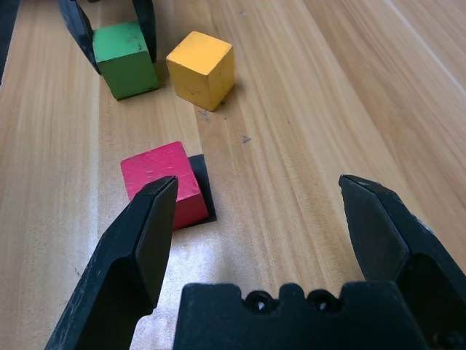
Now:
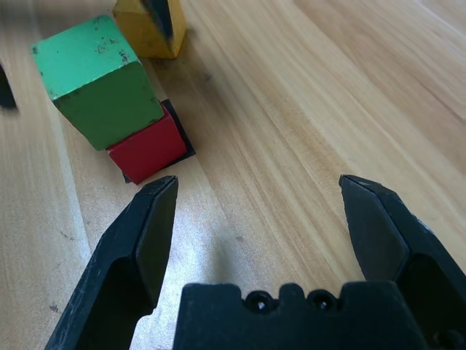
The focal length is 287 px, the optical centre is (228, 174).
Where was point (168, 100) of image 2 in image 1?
[202, 155]
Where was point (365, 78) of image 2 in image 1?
[401, 178]
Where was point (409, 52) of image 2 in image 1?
[452, 159]
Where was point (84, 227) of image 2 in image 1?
hidden
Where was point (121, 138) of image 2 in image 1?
hidden
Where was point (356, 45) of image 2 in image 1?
[399, 139]
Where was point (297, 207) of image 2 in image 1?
hidden
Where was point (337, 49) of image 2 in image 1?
[379, 139]
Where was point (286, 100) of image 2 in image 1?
[316, 183]
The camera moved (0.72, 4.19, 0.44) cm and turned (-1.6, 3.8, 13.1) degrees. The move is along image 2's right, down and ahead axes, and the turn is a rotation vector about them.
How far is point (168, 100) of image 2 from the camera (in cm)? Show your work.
In image 1: (202, 155)
Lens distortion: small
With the camera's turn undone = (202, 155) rotated by (1.6, -3.8, -13.1) degrees = (178, 155)
Parallax in y = 155 − 100 = 55 px
Pixels from centre = 155 − 174 = -19 px
Depth = (focal length × move down − pixels from centre × move ahead) / parallax = (287 × 4.19 − (-19) × 0.44) / 55 = (1202.53 − (-8.36)) / 55 = 1210.89 / 55 = 22.0 cm
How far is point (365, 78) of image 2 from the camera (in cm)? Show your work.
In image 1: (401, 178)
Lens distortion: small
With the camera's turn undone = (401, 178) rotated by (1.6, -3.8, -13.1) degrees = (372, 134)
Parallax in y = 134 − 78 = 56 px
Pixels from centre = 134 − 174 = -40 px
Depth = (focal length × move down − pixels from centre × move ahead) / parallax = (287 × 4.19 − (-40) × 0.44) / 56 = (1202.53 − (-17.6)) / 56 = 1220.13 / 56 = 21.8 cm
